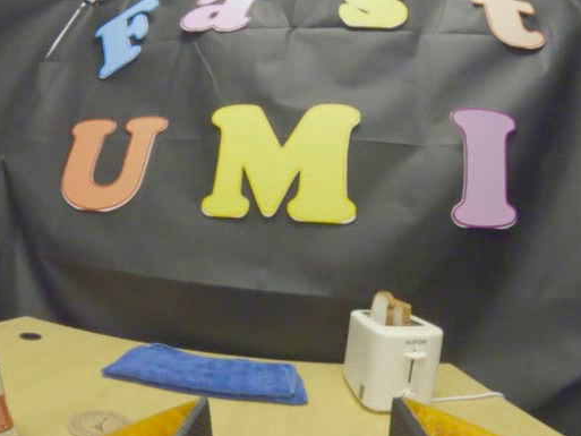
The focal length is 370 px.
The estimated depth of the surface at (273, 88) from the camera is 34.9 in.
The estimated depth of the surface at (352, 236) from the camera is 30.3 in.
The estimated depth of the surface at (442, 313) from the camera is 28.1 in.
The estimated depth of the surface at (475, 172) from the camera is 27.6 in.
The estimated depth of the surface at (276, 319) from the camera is 30.5 in.
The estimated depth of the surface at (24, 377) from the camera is 17.8 in.
